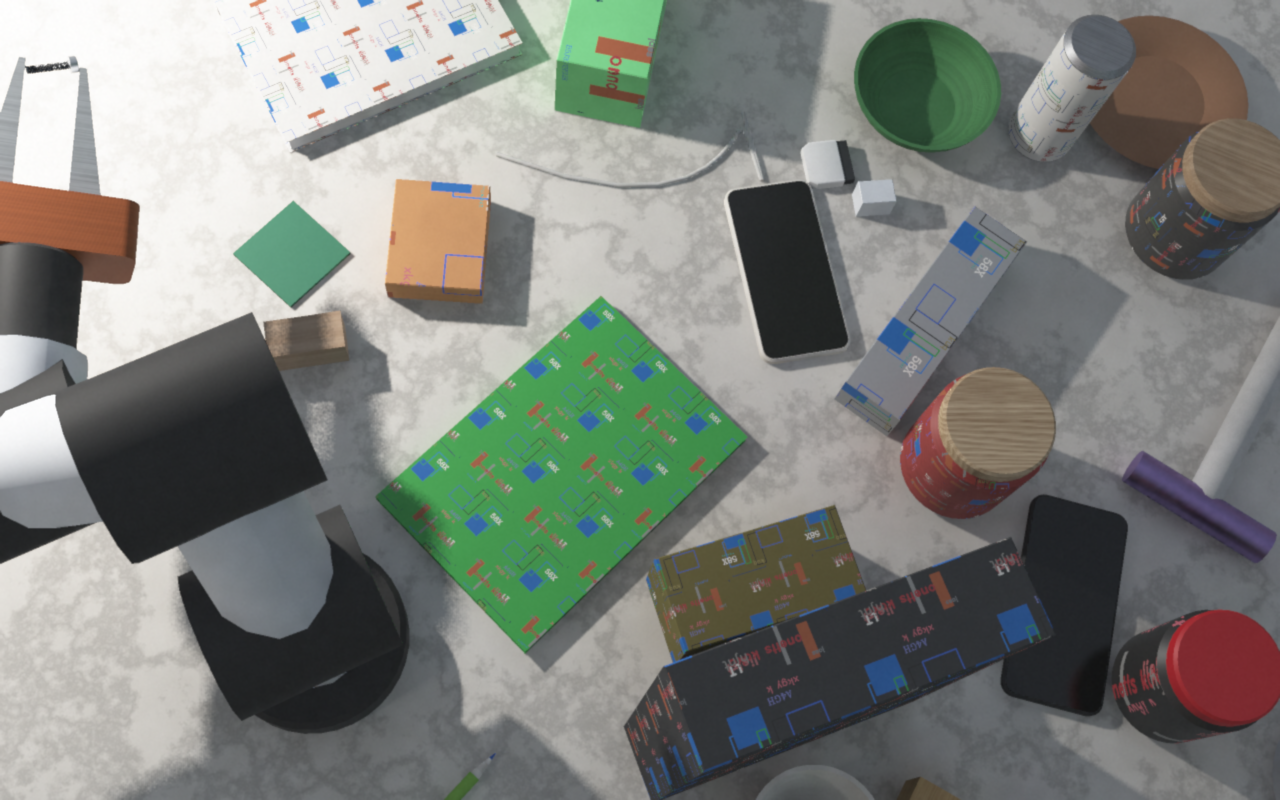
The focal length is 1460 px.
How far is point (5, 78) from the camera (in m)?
1.110
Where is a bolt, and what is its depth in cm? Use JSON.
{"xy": [55, 66], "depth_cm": 93.2}
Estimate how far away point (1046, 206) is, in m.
1.146
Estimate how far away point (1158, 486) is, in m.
1.054
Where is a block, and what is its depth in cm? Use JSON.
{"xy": [874, 197], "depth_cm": 111.0}
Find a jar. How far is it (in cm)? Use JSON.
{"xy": [1197, 676], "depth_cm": 93.0}
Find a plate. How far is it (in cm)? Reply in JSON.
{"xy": [1169, 91], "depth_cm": 118.4}
